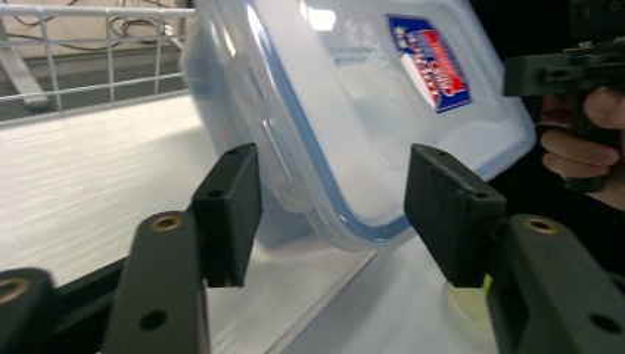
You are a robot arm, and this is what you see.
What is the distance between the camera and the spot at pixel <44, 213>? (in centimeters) 31.7
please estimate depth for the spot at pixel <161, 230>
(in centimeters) 7.2
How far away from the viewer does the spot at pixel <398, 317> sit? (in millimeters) 389
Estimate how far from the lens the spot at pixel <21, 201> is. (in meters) 0.318
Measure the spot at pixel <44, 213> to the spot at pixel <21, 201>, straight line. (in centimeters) 2.6
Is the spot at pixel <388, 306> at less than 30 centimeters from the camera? No
